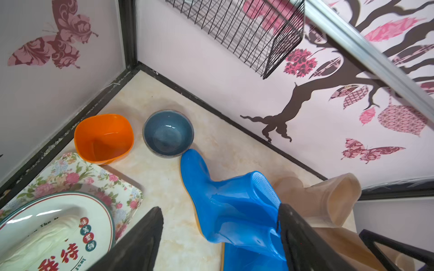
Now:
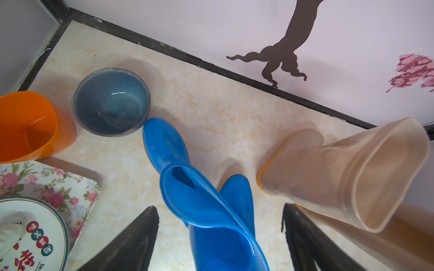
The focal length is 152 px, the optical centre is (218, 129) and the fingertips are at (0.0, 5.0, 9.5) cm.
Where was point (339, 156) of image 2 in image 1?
[315, 191]
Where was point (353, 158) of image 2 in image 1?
[323, 192]
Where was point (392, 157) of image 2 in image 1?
[344, 194]
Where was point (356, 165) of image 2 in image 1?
[325, 196]
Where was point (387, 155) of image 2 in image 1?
[342, 192]
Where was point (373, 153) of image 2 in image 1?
[333, 187]
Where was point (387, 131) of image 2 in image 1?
[340, 178]
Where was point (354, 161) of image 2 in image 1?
[324, 194]
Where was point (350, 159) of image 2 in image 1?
[322, 193]
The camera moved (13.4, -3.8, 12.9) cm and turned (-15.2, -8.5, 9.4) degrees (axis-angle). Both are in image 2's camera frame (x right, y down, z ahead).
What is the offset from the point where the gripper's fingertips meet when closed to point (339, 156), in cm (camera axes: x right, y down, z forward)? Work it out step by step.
Same point in image 1: (315, 191)
Lens distortion: small, but non-square pixels can throw off triangulation
Estimated depth: about 20.1 cm
Right of the camera: about 16.1 cm
Down from the camera: about 3.3 cm
From the fingertips = (right, down, depth) - fingertips = (16.1, 3.3, 20.1) - (0.0, 5.0, 9.5) = (16.1, -1.7, 10.6) cm
Between the fingers? no
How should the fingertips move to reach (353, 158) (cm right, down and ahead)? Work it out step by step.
Same point in image 1: (323, 192)
Lens distortion: small, but non-square pixels can throw off triangulation
Estimated depth: about 17.9 cm
Right of the camera: about 16.0 cm
Down from the camera: about 3.2 cm
From the fingertips = (right, down, depth) - fingertips = (16.0, 3.2, 17.9) - (0.0, 5.0, 9.5) = (16.0, -1.8, 8.4) cm
Between the fingers? no
